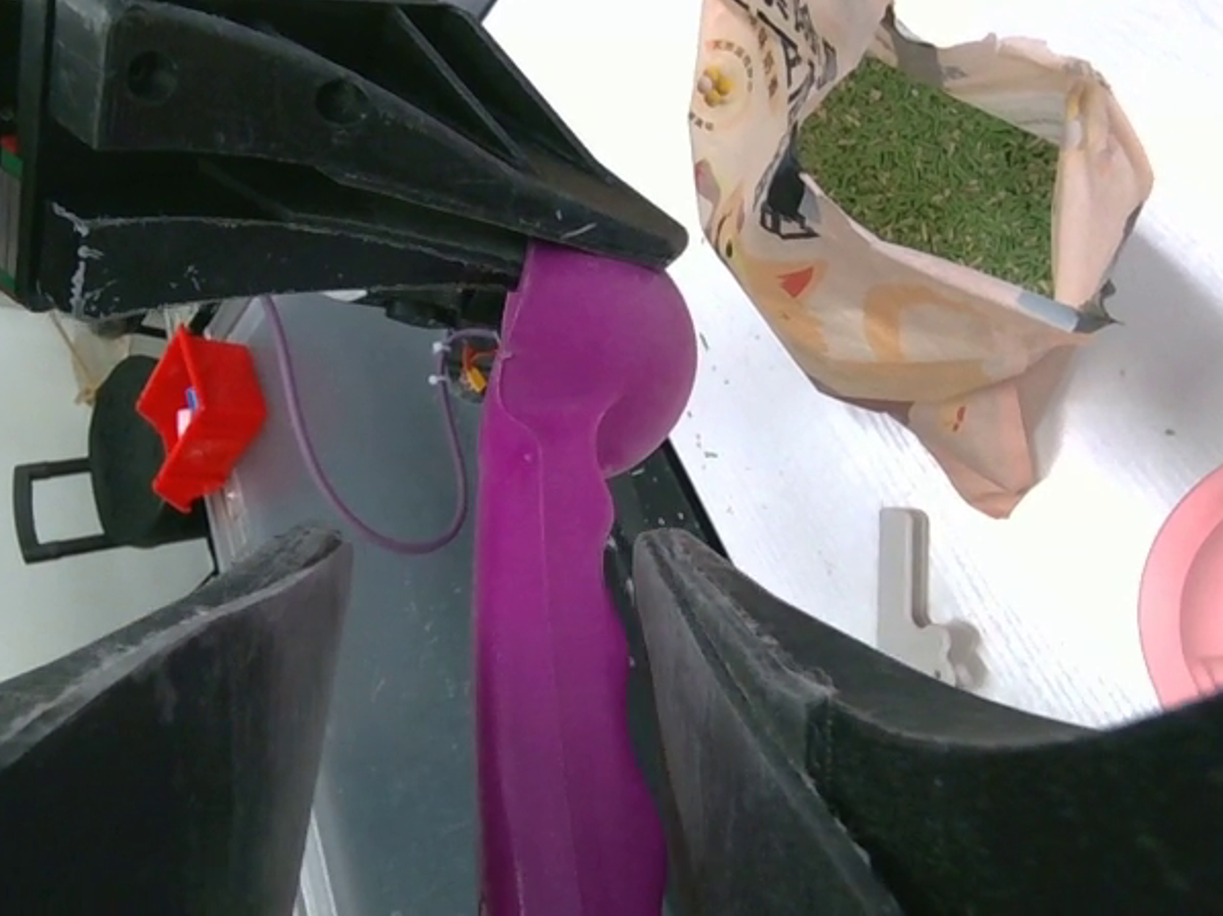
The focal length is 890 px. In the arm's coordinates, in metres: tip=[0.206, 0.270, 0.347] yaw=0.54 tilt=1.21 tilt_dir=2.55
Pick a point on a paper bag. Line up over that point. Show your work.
Paper bag: pixel (917, 338)
Spot straight below the gripper: (1096, 541)
Offset right in the image ≈ -0.022 m
Offset up in the image ≈ 0.073 m
Image right, in the arm's axes = (cos(yaw), sin(yaw)) = (cos(0.54), sin(0.54)) = (0.858, 0.514)
Image up, in the arm's axes = (-sin(yaw), cos(yaw)) = (-0.514, 0.858)
Move = offset right * image right + offset up * image up = -0.022 * (0.858, 0.514) + 0.073 * (-0.514, 0.858) = (-0.056, 0.051) m
Goal = tip + move = (0.206, 0.270) + (-0.056, 0.051) = (0.150, 0.321) m
Distance to move = sqrt((-0.056)^2 + 0.051^2) = 0.076 m
Lined up already (within 0.02 m)? 0.076 >= 0.02, so no
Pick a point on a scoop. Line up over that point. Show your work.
Scoop: pixel (598, 352)
Spot straight below the gripper: (1096, 541)
Offset right in the image ≈ -0.002 m
Offset up in the image ≈ 0.035 m
Image right, in the arm's axes = (cos(yaw), sin(yaw)) = (cos(0.54), sin(0.54)) = (0.858, 0.514)
Image up, in the arm's axes = (-sin(yaw), cos(yaw)) = (-0.514, 0.858)
Move = offset right * image right + offset up * image up = -0.002 * (0.858, 0.514) + 0.035 * (-0.514, 0.858) = (-0.020, 0.029) m
Goal = tip + move = (0.206, 0.270) + (-0.020, 0.029) = (0.186, 0.299) m
Distance to move = sqrt((-0.020)^2 + 0.029^2) = 0.035 m
Lined up already (within 0.02 m)? 0.035 >= 0.02, so no
